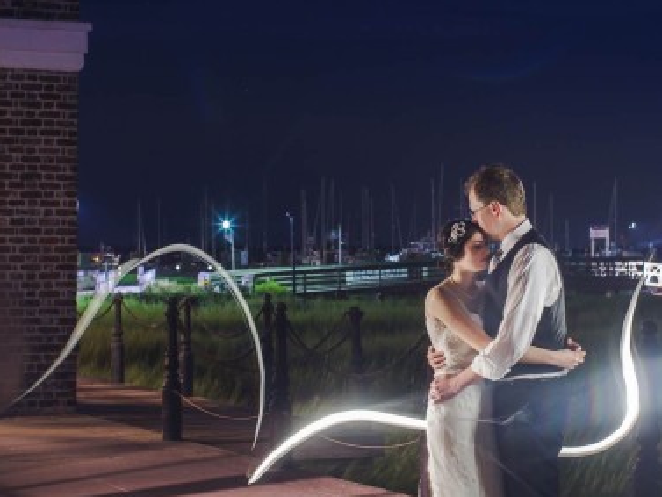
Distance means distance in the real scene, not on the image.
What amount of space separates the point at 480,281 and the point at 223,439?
9.49 m

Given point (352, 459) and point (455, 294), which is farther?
point (352, 459)

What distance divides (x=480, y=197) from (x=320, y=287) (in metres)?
62.7

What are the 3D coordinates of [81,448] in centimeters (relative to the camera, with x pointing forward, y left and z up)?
(1593, 220, -177)

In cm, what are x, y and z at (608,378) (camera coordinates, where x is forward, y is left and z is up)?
(1885, -294, -138)

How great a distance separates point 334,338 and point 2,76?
408 inches

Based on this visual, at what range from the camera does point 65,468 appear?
47.6ft

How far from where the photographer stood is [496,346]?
7.26 meters

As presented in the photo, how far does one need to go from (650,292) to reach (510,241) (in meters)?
58.2

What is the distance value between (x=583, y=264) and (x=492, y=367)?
2834 inches

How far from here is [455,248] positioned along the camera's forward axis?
7468 mm

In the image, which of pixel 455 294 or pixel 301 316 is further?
pixel 301 316

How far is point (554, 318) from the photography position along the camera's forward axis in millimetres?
7433

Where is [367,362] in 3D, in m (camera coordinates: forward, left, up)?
(24.65, -0.51, -1.57)

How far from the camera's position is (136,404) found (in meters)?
20.7

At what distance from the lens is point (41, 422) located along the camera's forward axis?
18.6 m

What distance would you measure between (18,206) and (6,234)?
12.9 inches

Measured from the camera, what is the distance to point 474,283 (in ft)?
24.7

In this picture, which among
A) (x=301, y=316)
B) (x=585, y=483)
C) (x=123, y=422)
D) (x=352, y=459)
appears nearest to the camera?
(x=585, y=483)

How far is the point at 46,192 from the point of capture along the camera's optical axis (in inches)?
766

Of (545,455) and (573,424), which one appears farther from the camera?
(573,424)

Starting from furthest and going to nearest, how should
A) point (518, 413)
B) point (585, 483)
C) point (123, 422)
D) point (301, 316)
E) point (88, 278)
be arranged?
1. point (88, 278)
2. point (301, 316)
3. point (123, 422)
4. point (585, 483)
5. point (518, 413)

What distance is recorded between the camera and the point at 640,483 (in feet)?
32.7
